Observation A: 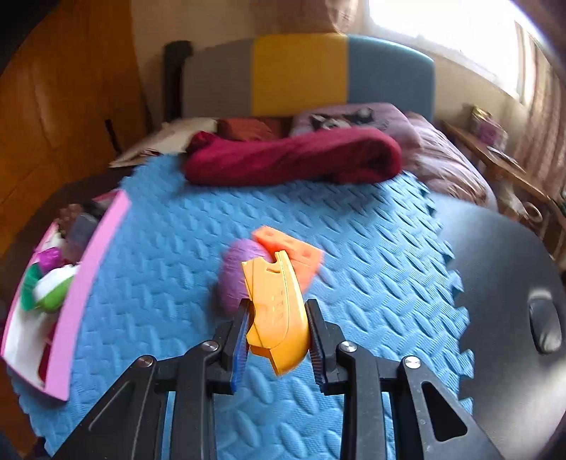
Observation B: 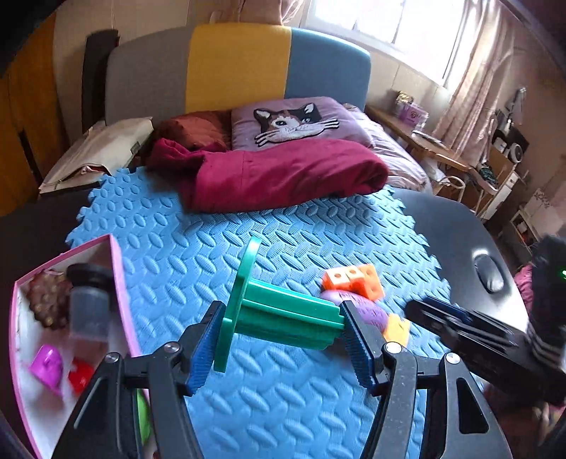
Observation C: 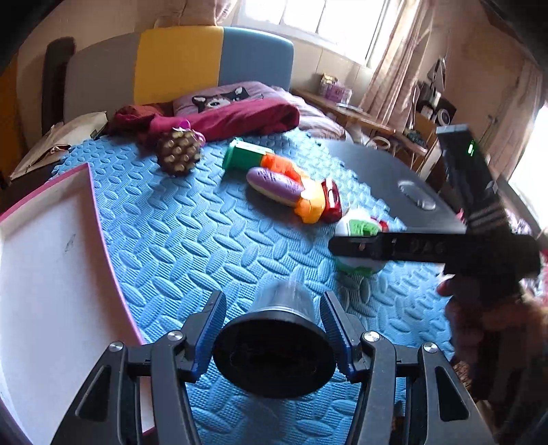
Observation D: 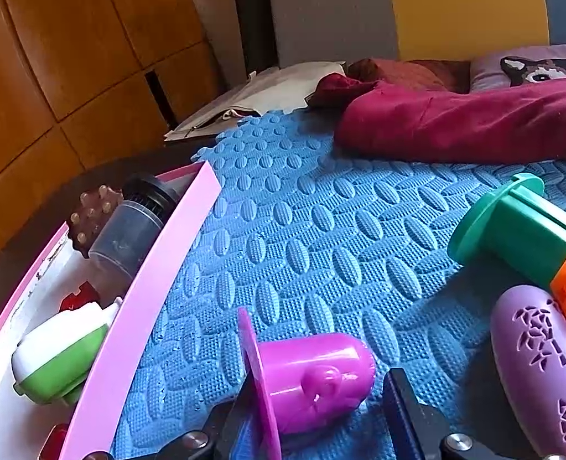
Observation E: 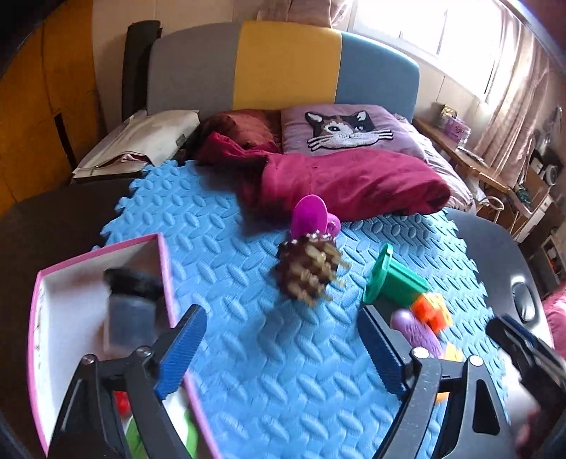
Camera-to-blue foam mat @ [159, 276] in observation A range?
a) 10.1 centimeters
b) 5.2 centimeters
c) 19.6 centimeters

c

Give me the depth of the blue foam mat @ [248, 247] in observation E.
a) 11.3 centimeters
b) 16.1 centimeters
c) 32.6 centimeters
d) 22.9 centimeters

d

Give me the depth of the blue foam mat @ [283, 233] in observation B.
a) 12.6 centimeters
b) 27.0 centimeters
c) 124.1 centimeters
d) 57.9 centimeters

b

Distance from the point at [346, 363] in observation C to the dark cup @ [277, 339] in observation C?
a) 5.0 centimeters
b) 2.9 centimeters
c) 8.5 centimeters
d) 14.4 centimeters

b

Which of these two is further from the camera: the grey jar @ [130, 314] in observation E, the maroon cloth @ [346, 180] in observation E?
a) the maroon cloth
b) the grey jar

a

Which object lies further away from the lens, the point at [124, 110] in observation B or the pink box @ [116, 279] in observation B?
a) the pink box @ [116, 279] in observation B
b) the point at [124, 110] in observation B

b

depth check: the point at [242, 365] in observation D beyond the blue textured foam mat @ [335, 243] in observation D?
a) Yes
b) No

b

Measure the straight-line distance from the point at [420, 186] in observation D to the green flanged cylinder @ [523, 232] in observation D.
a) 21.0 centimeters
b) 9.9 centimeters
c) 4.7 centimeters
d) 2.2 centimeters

b

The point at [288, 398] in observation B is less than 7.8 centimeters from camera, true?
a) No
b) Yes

a

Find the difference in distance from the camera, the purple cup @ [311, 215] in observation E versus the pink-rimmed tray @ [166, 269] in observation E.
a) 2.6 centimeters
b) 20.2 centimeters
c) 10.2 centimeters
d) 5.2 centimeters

d

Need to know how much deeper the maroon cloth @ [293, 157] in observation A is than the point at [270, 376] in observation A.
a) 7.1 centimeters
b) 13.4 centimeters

b

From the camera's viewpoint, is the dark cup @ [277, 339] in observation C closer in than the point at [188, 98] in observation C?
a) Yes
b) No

a

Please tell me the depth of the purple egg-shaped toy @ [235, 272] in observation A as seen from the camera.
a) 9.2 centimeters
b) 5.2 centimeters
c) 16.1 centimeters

c

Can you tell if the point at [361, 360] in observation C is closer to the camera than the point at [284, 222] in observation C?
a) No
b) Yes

b

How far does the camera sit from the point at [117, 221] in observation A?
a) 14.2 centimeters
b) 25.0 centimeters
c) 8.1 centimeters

b

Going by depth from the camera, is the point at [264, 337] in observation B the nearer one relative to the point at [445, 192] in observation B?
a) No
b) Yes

b

